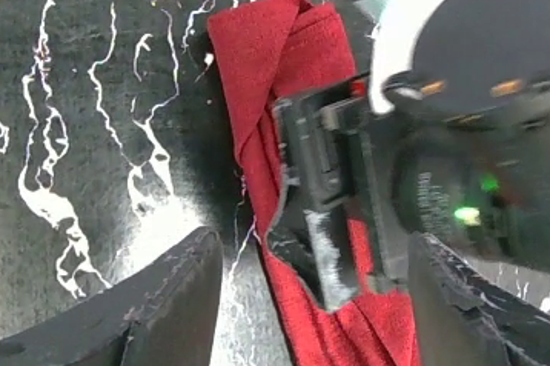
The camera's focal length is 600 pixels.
**Question:** Point to a small green light, then give the depth in millimetres. Return JSON.
**Answer:** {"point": [466, 214], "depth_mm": 221}

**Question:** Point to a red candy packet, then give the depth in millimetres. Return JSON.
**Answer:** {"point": null, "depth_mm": null}

